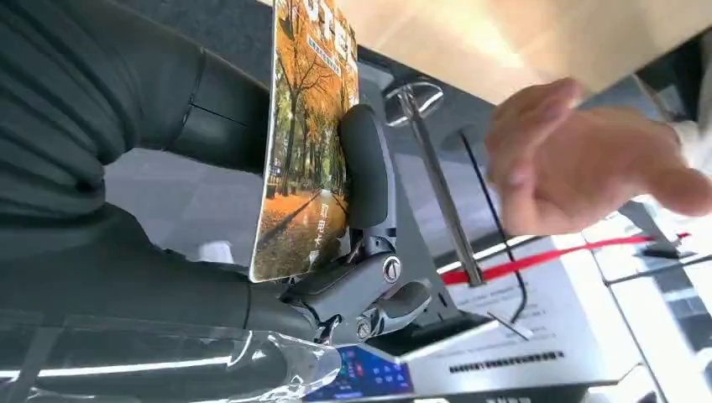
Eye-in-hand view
- Would you say the surface at (500, 90) is behind the surface at (451, 310), depth-wise, from the camera's view?
- no
- What is the depth value of the surface at (457, 48)? Tell me briefly.
- I'd estimate 0.344 m.
- Estimate the distance from the camera to the surface at (413, 114). Tell me briefly.
- The depth is 1.653 m.
- How far is the surface at (566, 68) from where the picture was taken? Tell me briefly.
- That's 0.423 m.
- Okay, the surface at (406, 257) versus the surface at (688, 63): which one's closer to the camera? Tell me briefly.
- The closer one is the surface at (688, 63).
- Tell me the distance between the surface at (566, 68) and the surface at (451, 310). Tell me briefly.
- Close to 0.923 m.
